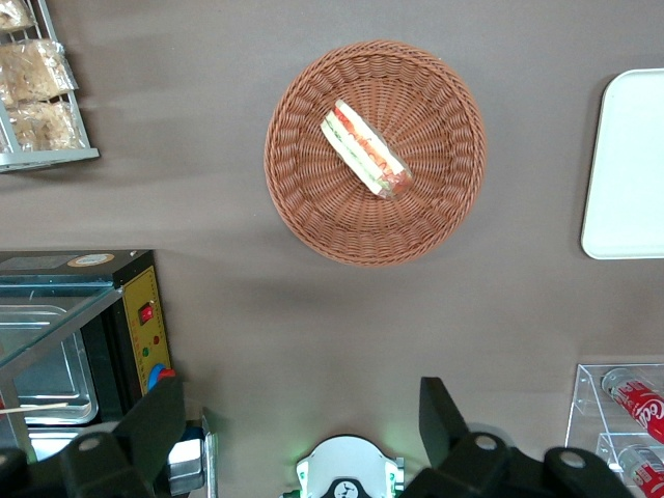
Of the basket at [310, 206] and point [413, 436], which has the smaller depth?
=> basket at [310, 206]
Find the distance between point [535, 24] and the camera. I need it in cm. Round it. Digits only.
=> 53
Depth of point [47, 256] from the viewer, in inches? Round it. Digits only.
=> 24
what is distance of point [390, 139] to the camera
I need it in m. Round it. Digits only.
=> 0.56
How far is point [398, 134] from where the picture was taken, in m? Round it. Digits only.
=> 0.55
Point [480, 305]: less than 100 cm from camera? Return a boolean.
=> True
